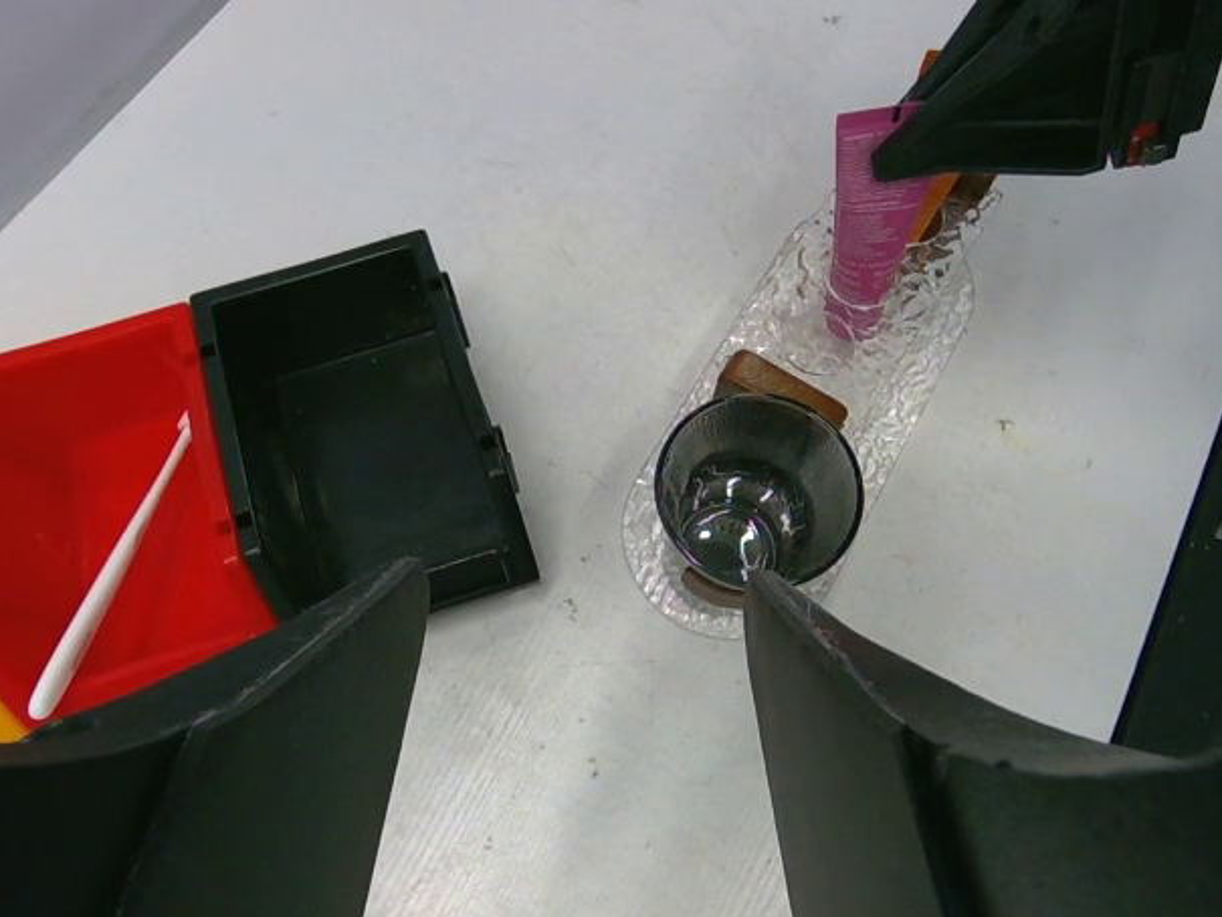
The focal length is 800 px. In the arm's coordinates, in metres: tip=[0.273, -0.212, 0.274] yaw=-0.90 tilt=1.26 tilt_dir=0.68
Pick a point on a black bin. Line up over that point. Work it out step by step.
Black bin: pixel (366, 459)
Spot straight below the gripper: (606, 720)
Offset right in the picture ≈ -0.135 m
Offset up in the picture ≈ 0.136 m
Picture right, in the arm's axes = (cos(yaw), sin(yaw)) = (cos(-0.90), sin(-0.90)) = (0.622, -0.783)
Picture up, in the arm's axes = (-sin(yaw), cos(yaw)) = (0.783, 0.622)
Move = offset right × picture right + offset up × picture up = -0.135 × (0.622, -0.783) + 0.136 × (0.783, 0.622) = (0.023, 0.190) m
New position = tip + move = (0.273, -0.212) + (0.023, 0.190) = (0.296, -0.022) m
Length of the move = √(0.023² + 0.190²) = 0.191 m
Lined up to begin with (within 0.02 m)? 0.191 ≥ 0.02, so no
